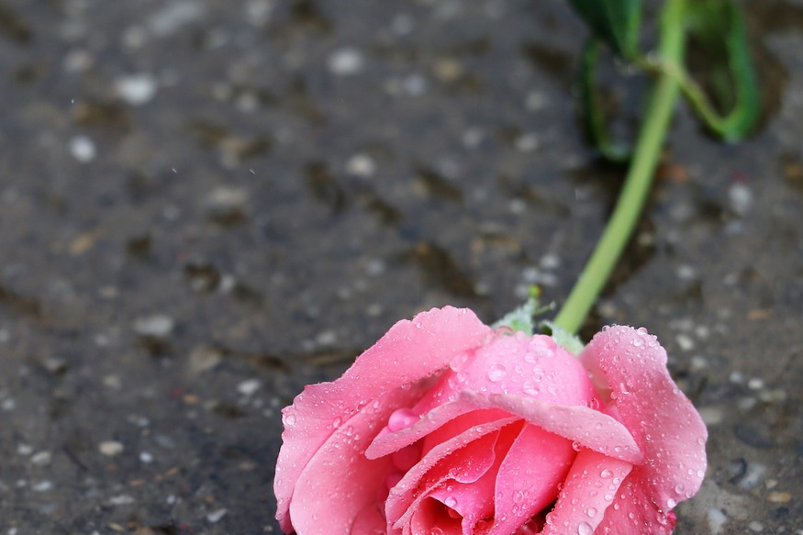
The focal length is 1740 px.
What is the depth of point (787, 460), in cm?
34.0
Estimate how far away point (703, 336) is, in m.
0.37
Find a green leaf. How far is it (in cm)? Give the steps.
Position in the image: (596, 107)
Edge pixels: (585, 42), (615, 162)
Size in pixels = sqrt((615 - 585)^2 + (162 - 42)^2) = 124 px
Real size: about 3.0 cm
Distance from the camera = focal length * real size / size in pixels = 1740 * 3.0 / 124 = 42.1 cm
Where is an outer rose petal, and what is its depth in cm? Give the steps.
Position in the image: (367, 387)
Edge pixels: (275, 467), (471, 312)
Size in pixels = sqrt((471 - 275)^2 + (467 - 312)^2) = 250 px
Real size: about 4.1 cm
Distance from the camera = focal length * real size / size in pixels = 1740 * 4.1 / 250 = 28.5 cm
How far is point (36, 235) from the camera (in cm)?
42.2
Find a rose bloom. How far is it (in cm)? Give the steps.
Position in the image: (490, 463)
Edge pixels: (275, 481), (702, 449)
Size in pixels = sqrt((702 - 275)^2 + (481 - 449)^2) = 428 px
Real size: about 7.0 cm
Distance from the camera = focal length * real size / size in pixels = 1740 * 7.0 / 428 = 28.5 cm
